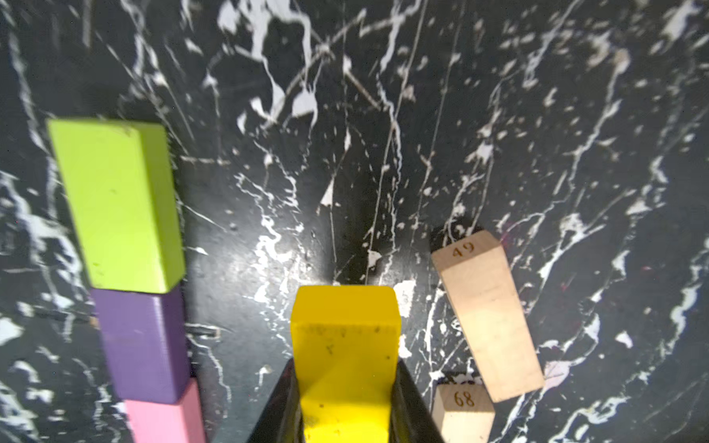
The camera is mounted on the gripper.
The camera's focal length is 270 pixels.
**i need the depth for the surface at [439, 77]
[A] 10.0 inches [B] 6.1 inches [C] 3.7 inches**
C

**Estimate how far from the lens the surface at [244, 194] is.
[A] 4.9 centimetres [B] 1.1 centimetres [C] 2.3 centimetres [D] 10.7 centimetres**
D

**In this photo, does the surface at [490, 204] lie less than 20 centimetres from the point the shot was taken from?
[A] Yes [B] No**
A

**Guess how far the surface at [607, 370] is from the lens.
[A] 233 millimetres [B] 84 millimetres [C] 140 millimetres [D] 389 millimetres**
C

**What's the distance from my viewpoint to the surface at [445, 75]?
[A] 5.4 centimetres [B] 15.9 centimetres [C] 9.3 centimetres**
C

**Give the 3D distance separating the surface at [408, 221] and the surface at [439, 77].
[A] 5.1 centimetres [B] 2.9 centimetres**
A

